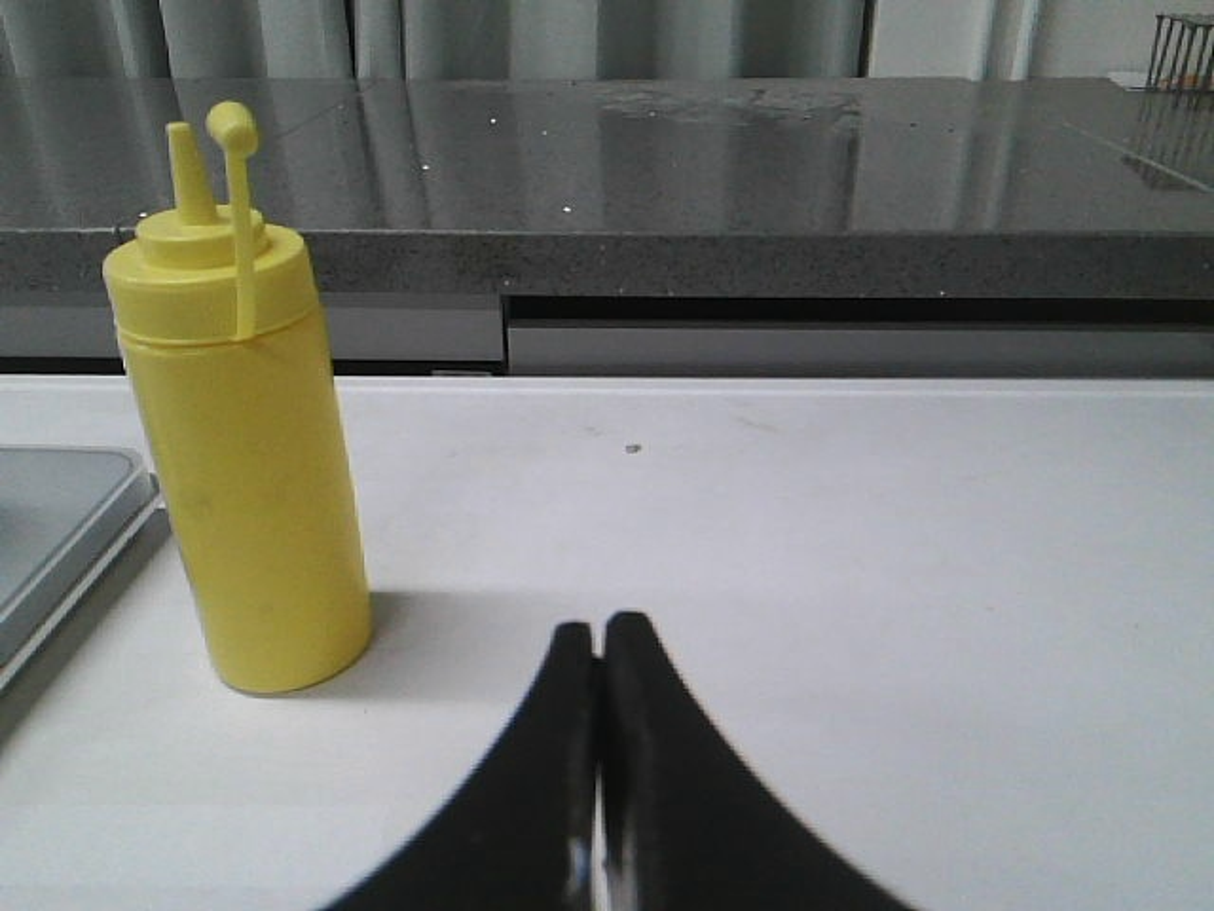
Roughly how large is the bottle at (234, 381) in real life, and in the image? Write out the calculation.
Physical size ≈ 19.8 cm
Endpoints: (170, 125), (310, 683)
Size in the image = √((310 − 170)² + (683 − 125)²) = 575 px
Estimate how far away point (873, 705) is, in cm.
34.3
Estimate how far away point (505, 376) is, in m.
0.611
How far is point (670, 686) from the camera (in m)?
0.094
